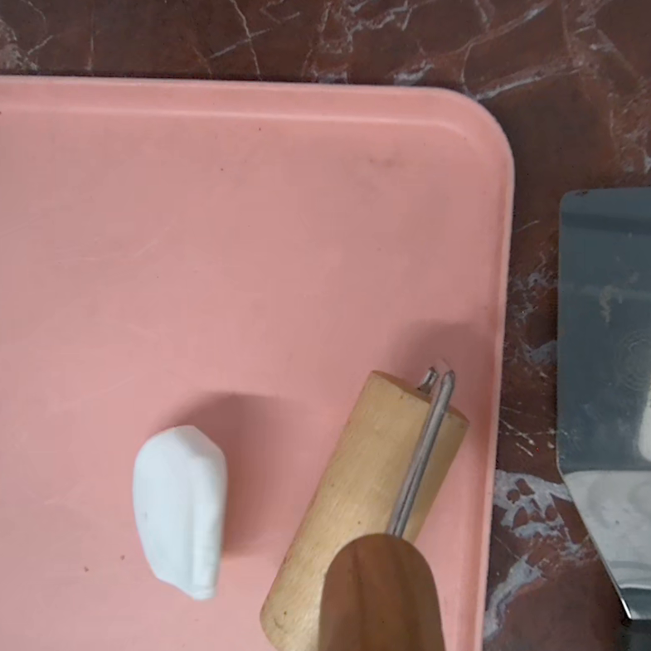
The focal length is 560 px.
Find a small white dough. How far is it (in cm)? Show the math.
Location: (181, 470)
Edges: (179, 427), (179, 588)
Size in the image = 588 - 427 = 161 px
Physical size ≈ 6.0 cm
Depth = focal length · physical size / size in the image = 560 · 6.0 / 161 = 20.9 cm
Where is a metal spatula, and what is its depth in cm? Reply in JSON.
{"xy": [645, 242], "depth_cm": 21.0}
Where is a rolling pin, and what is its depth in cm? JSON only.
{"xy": [363, 477], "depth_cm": 18.3}
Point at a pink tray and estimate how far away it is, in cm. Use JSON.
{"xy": [104, 259], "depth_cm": 24.7}
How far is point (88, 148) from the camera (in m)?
0.25
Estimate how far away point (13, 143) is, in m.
0.26
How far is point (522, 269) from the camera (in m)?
0.23
